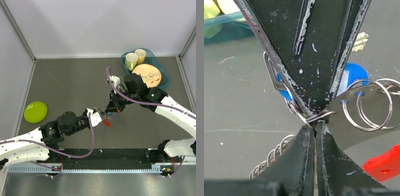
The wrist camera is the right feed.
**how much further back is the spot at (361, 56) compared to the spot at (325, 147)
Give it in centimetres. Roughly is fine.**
34 cm

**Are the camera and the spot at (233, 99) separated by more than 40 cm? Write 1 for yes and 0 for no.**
1

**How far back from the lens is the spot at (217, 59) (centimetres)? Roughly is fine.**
60 cm

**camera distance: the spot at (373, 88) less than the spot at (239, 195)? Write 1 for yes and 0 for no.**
0

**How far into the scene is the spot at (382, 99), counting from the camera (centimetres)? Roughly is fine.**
14 cm

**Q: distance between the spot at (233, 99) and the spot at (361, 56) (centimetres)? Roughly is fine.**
24 cm

